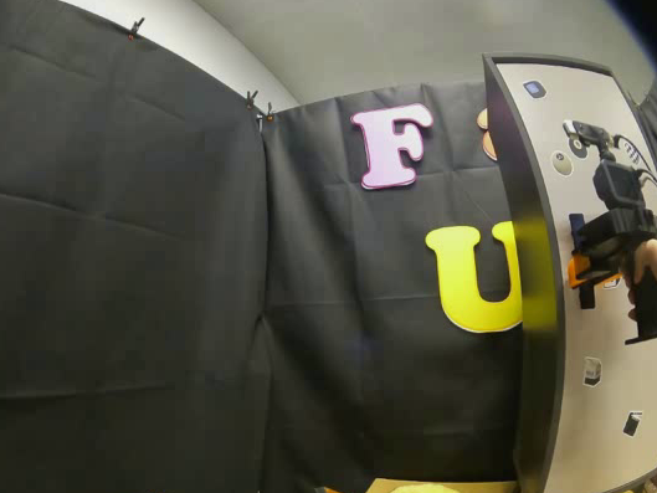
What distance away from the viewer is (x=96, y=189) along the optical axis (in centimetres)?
81.6

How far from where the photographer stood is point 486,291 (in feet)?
2.840

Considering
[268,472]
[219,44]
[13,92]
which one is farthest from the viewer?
[219,44]

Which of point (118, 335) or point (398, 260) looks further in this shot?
point (398, 260)

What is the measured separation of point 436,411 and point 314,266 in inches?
21.23

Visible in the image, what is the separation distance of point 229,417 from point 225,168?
0.887 m

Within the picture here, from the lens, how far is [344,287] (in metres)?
1.025

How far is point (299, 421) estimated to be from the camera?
0.956 m

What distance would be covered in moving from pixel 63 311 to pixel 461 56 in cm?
287.8

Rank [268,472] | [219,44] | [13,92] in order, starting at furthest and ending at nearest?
[219,44], [268,472], [13,92]

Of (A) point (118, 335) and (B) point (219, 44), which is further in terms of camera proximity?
(B) point (219, 44)

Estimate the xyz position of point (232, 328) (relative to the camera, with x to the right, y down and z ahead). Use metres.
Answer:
(-0.268, 0.263, 1.071)

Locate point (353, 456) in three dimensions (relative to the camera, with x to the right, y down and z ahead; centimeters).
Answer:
(8.8, 58.5, 86.3)

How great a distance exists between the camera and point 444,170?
1034 millimetres

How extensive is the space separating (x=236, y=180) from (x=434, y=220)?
0.663 meters

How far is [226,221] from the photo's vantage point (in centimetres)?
117.6

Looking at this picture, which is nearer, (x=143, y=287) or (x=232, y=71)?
(x=143, y=287)

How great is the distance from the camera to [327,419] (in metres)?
0.924

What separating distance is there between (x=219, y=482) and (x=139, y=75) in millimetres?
1403

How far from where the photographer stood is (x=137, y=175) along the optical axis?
3.058ft

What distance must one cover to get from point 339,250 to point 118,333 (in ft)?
2.021

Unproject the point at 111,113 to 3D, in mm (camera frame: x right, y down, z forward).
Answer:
(-556, -438, 905)

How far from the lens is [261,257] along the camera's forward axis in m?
1.225
